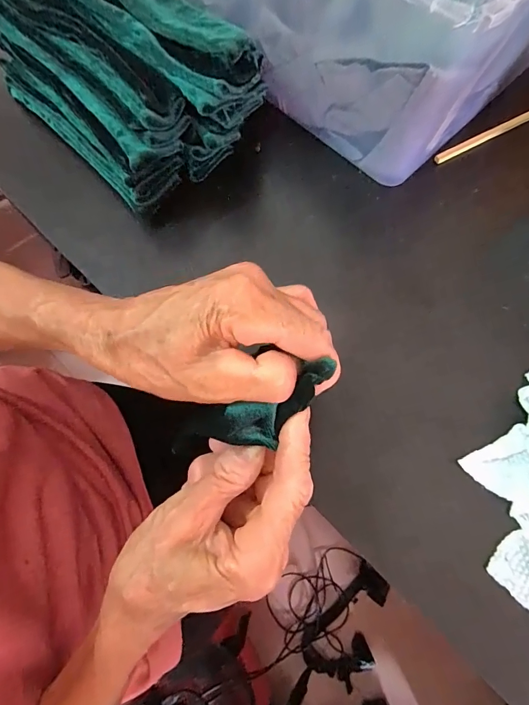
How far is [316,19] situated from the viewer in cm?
26.3

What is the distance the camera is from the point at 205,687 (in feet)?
1.817

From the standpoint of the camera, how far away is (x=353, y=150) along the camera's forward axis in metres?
0.318

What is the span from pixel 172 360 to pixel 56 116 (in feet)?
0.931

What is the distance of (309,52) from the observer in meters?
0.275

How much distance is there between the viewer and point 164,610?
0.605ft

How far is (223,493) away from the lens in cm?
19.4

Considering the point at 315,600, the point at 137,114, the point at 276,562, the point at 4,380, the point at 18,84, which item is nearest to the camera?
the point at 276,562

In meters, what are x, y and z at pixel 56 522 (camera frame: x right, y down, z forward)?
(-0.160, 0.133, 0.313)

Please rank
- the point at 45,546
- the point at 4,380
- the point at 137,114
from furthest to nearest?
the point at 4,380 > the point at 45,546 > the point at 137,114

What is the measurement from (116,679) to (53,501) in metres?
0.160

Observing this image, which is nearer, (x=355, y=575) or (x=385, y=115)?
(x=385, y=115)

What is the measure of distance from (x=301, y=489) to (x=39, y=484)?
0.765ft

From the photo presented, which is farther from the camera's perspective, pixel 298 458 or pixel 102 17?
pixel 102 17

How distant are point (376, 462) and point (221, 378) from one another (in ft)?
0.445

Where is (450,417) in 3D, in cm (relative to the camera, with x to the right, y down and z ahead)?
(12.9, 4.6, 26.6)

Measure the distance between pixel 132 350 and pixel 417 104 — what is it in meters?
0.224

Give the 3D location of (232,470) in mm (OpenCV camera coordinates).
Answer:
(-15, 58, 194)

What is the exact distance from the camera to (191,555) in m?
0.184

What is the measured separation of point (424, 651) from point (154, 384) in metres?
0.982

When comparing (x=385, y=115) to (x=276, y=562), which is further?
(x=385, y=115)

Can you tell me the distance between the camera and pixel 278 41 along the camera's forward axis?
0.291 meters

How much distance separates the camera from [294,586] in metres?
0.892
